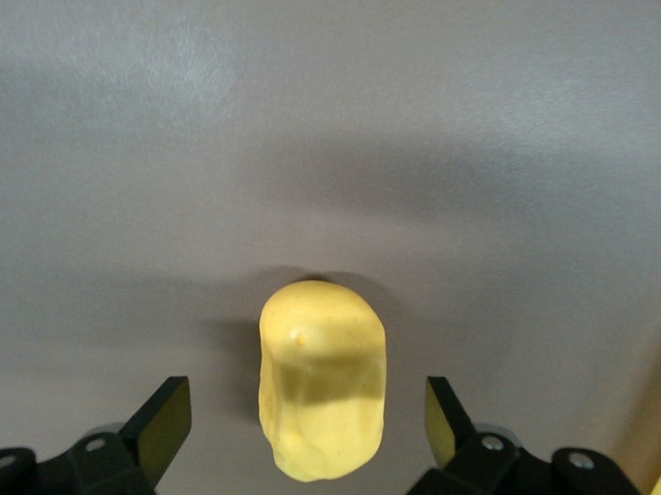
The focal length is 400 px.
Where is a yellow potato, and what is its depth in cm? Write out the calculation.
Location: (322, 384)
Endpoints: (260, 381), (384, 381)
Size in the image = 384 − 260 = 124 px
Actual size ≈ 4.7 cm
Distance from the camera = focal length × actual size / size in the image = 400 × 4.7 / 124 = 15.2 cm
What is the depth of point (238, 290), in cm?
17.6
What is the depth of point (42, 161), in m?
0.16
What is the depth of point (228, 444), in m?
0.20
